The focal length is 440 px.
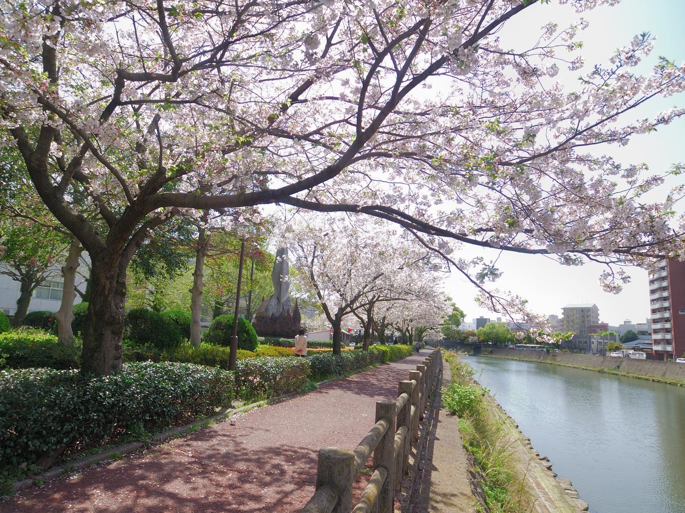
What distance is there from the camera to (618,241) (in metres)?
5.92

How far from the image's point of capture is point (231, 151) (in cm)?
705

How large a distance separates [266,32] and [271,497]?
5.84 meters

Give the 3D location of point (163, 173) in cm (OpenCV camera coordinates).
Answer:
(-272, -126, 650)

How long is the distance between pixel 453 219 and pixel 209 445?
17.6ft

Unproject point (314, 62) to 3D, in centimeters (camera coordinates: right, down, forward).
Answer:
(-42, -280, 634)

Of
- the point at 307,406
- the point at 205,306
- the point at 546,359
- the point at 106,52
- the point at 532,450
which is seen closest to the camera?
the point at 106,52

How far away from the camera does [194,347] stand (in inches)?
506

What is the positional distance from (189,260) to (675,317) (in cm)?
6860

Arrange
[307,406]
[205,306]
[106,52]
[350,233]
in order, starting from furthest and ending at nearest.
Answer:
1. [205,306]
2. [350,233]
3. [307,406]
4. [106,52]

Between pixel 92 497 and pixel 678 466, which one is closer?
pixel 92 497

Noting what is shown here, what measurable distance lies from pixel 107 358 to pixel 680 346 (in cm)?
7521

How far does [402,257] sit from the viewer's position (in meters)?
17.0

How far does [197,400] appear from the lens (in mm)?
7365

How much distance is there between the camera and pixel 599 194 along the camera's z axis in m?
6.19

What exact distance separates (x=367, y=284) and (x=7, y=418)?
15.3 m

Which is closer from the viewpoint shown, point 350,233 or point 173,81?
point 173,81

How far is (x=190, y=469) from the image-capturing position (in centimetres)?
503

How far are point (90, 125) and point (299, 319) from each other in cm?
2709

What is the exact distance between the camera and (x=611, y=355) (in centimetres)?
5994

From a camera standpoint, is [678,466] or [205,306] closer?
[678,466]

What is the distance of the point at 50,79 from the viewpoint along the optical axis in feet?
20.9

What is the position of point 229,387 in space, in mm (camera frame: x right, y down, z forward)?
(-2246, 2605, 8505)
